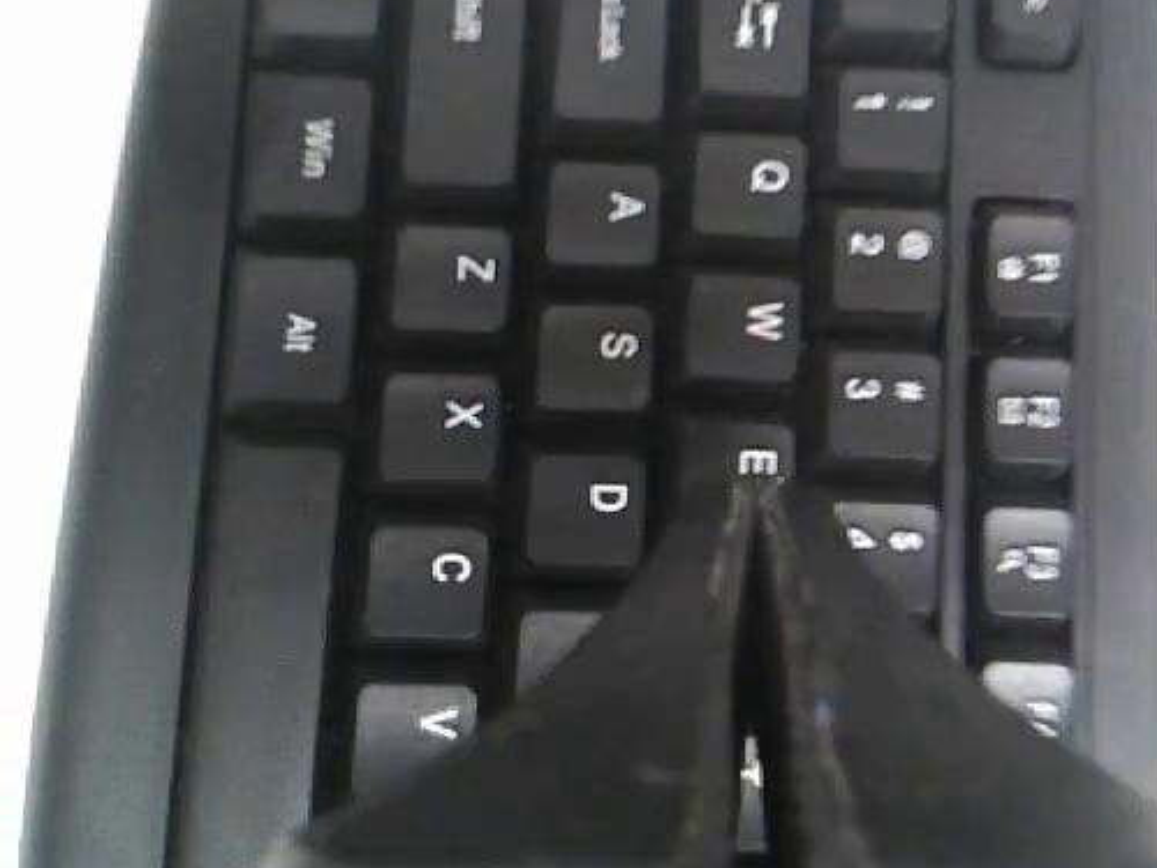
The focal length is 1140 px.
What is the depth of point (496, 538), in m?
0.145
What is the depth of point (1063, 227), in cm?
15.2
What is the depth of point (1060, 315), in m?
0.151
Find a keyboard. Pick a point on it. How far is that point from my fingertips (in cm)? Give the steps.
Where the fingertips would meet: at (752, 625), depth ≈ 12.0 cm
Keyboard: at (466, 146), depth ≈ 14.9 cm
Forward = object depth - fingertip depth = 14.9 - 12.0 = 2.9 cm
Right of the fingertips ≈ -3.7 cm
Down from the fingertips ≈ -5.4 cm
Straight-line distance = sqrt(forward^2 + right^2 + down^2) = sqrt(2.9^2 + (-3.7)^2 + (-5.4)^2) = 7.2 cm
